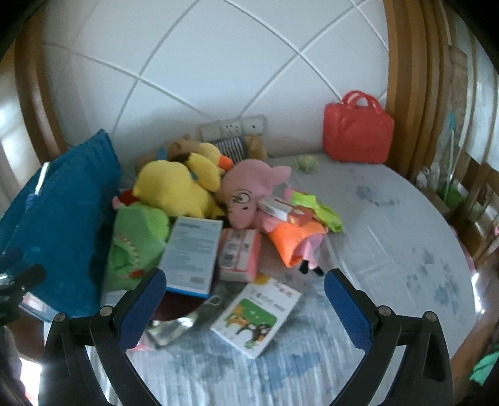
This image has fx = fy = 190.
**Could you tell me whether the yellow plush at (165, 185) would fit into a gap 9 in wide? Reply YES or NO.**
YES

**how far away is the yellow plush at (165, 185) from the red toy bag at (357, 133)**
about 654 mm

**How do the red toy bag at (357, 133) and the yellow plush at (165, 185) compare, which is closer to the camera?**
the yellow plush

